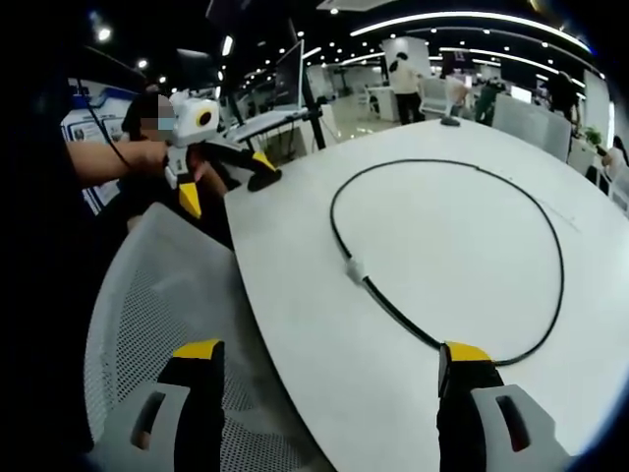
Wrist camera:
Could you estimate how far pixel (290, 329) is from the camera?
approximately 221 millimetres
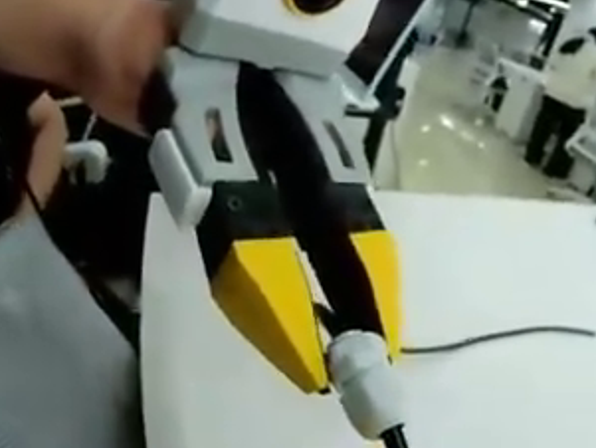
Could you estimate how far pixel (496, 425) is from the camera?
approximately 334 millimetres
